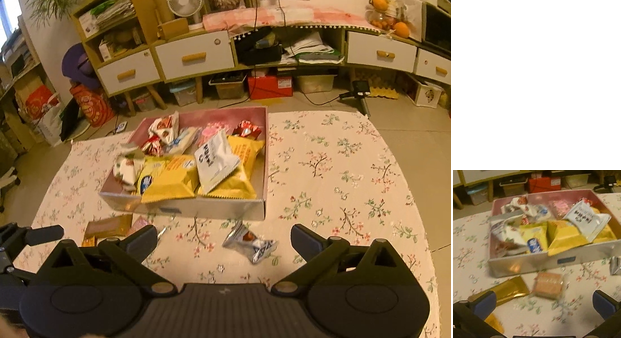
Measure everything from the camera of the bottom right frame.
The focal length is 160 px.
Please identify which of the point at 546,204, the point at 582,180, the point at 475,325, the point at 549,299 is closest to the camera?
the point at 475,325

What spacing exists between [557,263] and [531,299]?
74 millimetres

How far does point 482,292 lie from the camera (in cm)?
25.0

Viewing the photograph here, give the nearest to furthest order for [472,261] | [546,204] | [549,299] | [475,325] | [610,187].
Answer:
[475,325], [549,299], [472,261], [546,204], [610,187]

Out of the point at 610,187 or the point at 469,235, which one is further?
the point at 610,187

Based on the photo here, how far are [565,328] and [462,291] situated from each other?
187 millimetres

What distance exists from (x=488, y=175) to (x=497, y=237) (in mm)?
827

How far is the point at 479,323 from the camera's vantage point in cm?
7.3

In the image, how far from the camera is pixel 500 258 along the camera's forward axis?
0.244m

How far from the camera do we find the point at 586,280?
0.259 m

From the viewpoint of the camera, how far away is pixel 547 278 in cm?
24.5

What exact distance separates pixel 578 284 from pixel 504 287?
0.390ft

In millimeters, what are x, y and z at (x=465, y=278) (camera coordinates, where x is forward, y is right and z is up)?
(283, -137, -46)

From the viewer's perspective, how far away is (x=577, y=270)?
273 mm

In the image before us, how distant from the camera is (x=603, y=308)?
10.8 cm

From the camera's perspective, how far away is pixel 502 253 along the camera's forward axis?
0.276 m

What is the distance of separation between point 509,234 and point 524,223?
0.065 metres

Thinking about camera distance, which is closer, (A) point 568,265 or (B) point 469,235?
(A) point 568,265

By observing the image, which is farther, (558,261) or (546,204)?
(546,204)

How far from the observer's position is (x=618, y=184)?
115.5cm

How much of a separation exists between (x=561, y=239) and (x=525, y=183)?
3.166ft

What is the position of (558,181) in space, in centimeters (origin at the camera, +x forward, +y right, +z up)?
(105.1, 14.8, 51.0)

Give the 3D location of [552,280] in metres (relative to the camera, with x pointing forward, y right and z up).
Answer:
(0.242, 0.023, -0.040)
